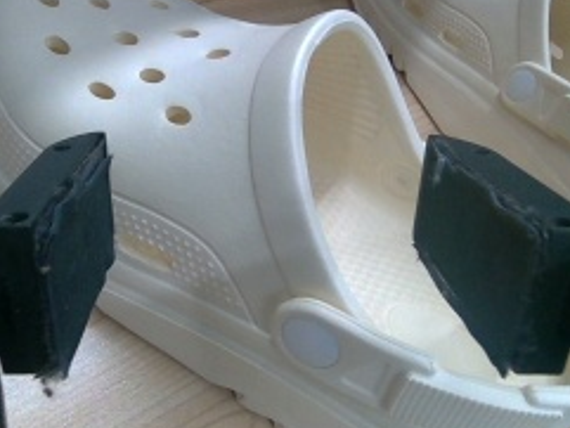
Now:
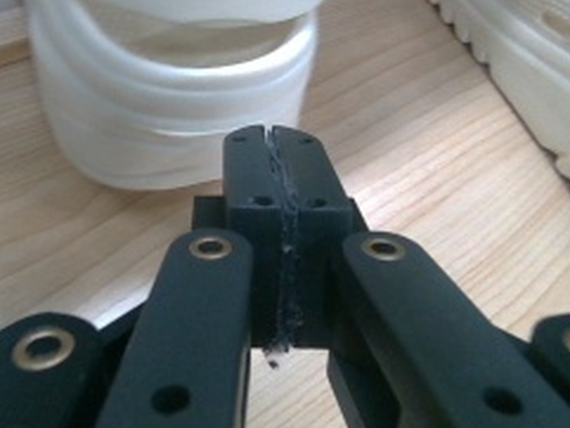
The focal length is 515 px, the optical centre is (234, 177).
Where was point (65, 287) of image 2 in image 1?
hidden
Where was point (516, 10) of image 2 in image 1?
[424, 28]
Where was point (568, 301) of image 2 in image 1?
hidden
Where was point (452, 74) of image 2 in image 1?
hidden
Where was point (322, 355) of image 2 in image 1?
hidden
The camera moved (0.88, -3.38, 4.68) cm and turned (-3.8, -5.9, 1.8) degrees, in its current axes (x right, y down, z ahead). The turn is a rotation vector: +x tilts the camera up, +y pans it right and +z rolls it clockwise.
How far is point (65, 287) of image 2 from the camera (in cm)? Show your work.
Same point in image 1: hidden, so can't triangulate
Depth ≈ 16.0 cm
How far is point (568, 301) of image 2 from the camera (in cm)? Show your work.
Same point in image 1: hidden, so can't triangulate
Depth ≈ 19.2 cm
